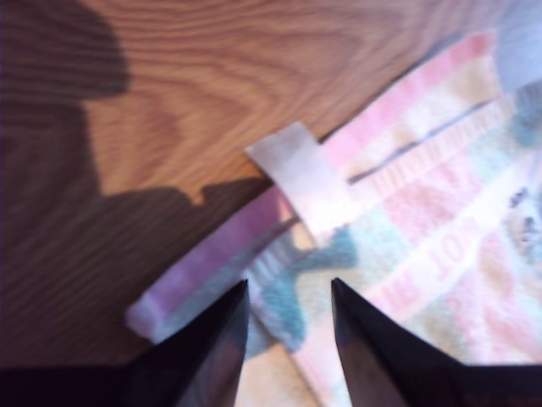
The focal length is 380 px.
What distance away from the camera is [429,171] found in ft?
0.641

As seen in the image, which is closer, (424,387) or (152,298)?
(424,387)

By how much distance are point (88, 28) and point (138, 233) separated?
7.0cm

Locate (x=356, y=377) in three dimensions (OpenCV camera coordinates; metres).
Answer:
(0.021, 0.045, 0.103)

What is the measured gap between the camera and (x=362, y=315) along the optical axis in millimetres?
102

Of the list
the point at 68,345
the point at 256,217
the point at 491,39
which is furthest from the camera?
the point at 491,39

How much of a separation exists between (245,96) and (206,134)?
2.4cm

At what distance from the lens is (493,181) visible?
0.221m

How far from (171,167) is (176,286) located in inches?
1.69

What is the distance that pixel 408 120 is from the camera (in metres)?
0.197

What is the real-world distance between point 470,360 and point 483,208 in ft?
0.268

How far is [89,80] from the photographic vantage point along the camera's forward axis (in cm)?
12.8

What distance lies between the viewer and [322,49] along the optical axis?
0.175m

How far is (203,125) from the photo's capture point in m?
0.146

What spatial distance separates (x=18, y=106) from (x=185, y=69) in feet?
0.184

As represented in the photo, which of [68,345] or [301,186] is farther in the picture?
[301,186]

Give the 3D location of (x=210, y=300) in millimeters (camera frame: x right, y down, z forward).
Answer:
(-24, 34, 141)

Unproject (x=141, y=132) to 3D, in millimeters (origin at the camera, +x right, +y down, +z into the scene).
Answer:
(-48, -27, 135)

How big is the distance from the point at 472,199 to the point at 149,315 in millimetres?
174

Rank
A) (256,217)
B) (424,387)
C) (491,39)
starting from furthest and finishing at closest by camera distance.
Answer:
(491,39), (256,217), (424,387)

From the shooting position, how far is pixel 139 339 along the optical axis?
132mm

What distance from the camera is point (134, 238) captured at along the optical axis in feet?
0.435

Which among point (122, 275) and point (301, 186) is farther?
point (301, 186)
